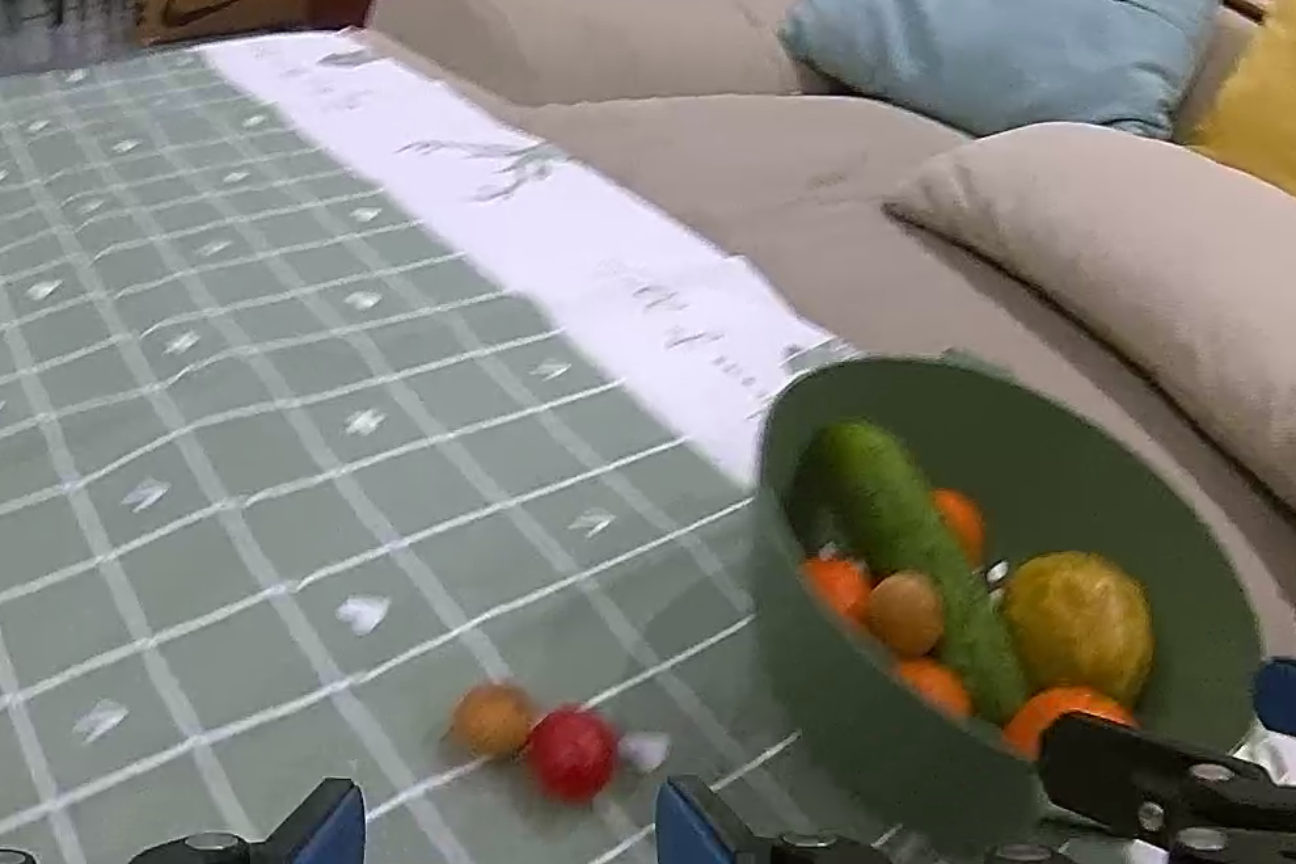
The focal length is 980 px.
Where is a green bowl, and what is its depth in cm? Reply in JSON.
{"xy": [1199, 544], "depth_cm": 30.2}
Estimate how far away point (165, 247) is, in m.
0.506
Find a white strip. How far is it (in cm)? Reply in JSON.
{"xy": [544, 190], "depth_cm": 60.5}
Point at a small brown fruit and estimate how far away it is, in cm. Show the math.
Location: (494, 717)
Edges: (474, 756), (510, 684)
Span in the image = sqrt((510 - 474)**2 + (756 - 684)**2) = 80 px
Actual span ~ 2.4 cm
Distance = focal length * actual span / span in the image = 980 * 2.4 / 80 = 29.4 cm
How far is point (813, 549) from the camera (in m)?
0.361
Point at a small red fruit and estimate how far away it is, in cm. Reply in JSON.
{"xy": [573, 754], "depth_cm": 27.9}
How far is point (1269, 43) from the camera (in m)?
0.645
